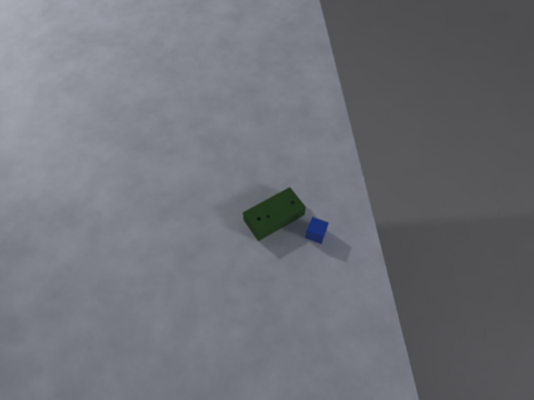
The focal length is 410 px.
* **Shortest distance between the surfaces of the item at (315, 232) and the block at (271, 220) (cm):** 2cm
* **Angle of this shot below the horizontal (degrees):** 58°
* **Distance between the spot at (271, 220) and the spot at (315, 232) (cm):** 7cm
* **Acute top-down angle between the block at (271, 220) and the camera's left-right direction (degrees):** 32°
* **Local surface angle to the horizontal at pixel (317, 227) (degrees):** 0°
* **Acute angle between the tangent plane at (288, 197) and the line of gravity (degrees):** 89°
